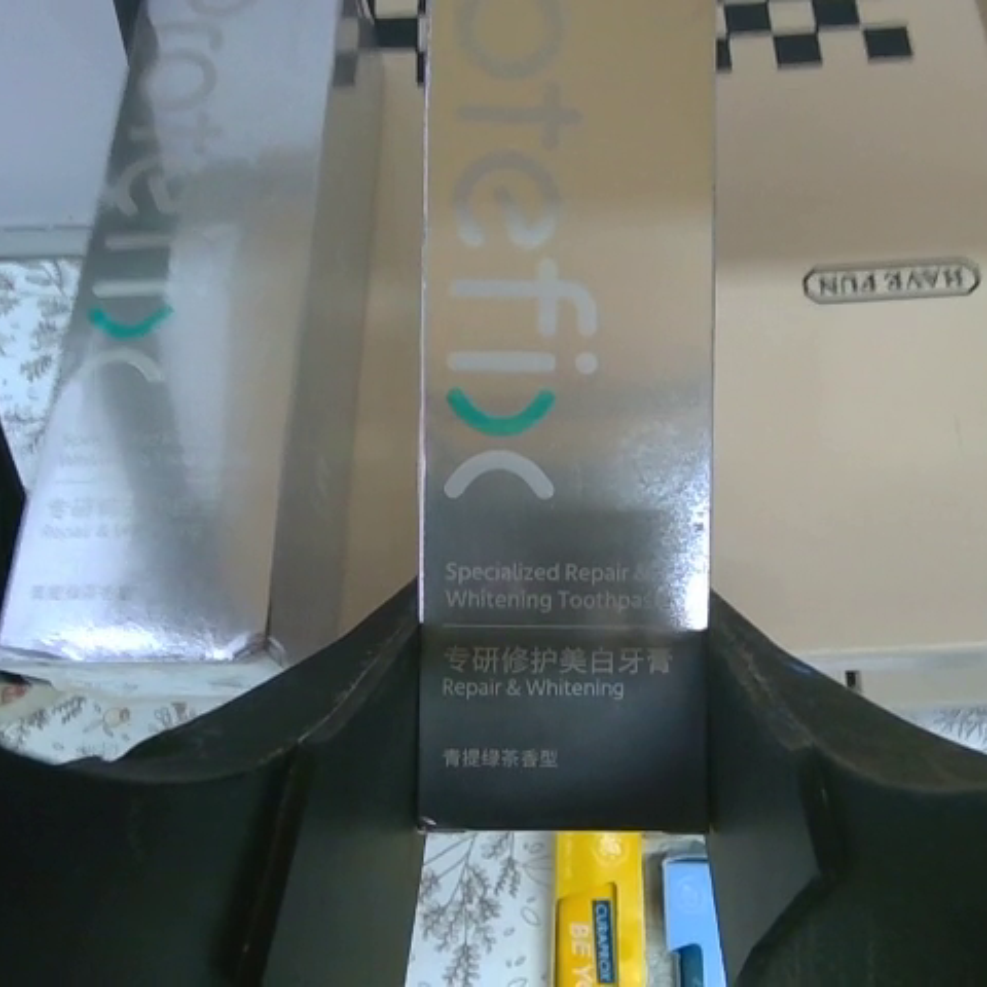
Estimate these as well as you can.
If a curtain were drawn across the photo starting from the right edge, would the long silver-grey toothpaste carton at (179,566) be hidden before the centre is?
A) no
B) yes

A

If you guide a person facing the camera toward the long silver-grey toothpaste carton at (179,566) by clock directions, with 12 straight ahead, is it closer to 9 o'clock or 3 o'clock?
A) 3 o'clock
B) 9 o'clock

A

